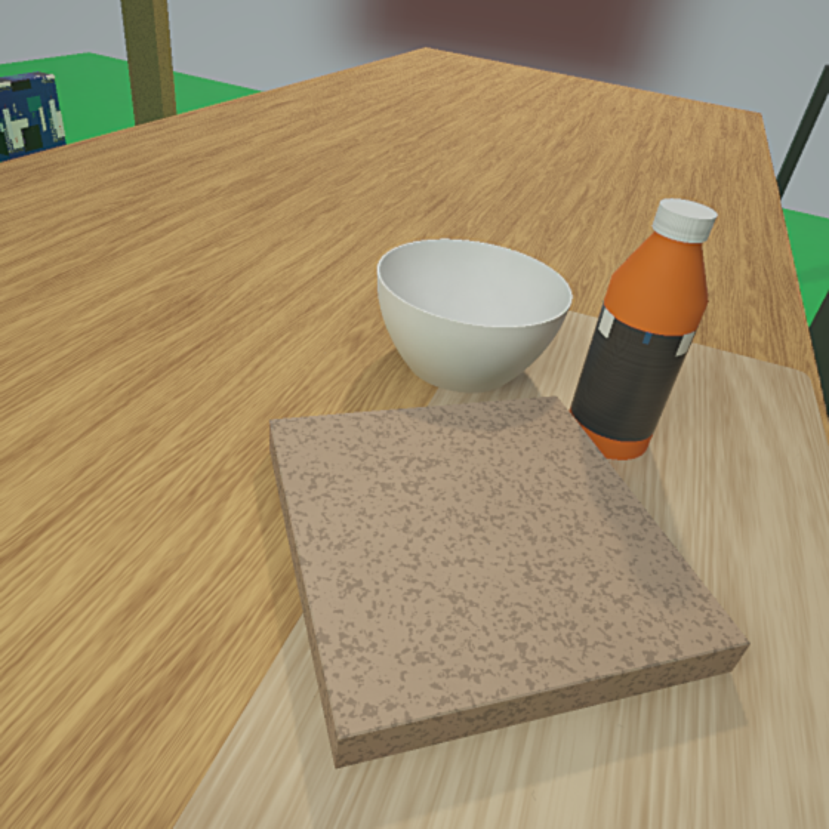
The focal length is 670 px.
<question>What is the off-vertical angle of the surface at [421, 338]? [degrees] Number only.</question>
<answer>14</answer>
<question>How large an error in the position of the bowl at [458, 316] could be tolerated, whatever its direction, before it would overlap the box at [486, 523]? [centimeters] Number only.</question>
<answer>2.3</answer>
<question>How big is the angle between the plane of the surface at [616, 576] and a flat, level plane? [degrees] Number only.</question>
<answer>0</answer>
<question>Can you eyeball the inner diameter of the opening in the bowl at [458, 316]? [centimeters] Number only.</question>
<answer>13.2</answer>
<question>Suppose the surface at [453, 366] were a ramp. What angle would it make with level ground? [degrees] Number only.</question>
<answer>66</answer>
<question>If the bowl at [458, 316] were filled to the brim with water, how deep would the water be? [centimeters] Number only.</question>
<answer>6.6</answer>
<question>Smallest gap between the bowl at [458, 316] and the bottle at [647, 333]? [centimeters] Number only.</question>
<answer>2.5</answer>
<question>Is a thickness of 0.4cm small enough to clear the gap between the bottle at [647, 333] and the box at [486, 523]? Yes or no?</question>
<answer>Yes.</answer>
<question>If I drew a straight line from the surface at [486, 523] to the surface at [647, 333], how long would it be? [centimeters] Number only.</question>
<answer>14.3</answer>
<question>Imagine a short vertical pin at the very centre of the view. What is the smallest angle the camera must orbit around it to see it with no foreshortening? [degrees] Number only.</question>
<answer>36</answer>
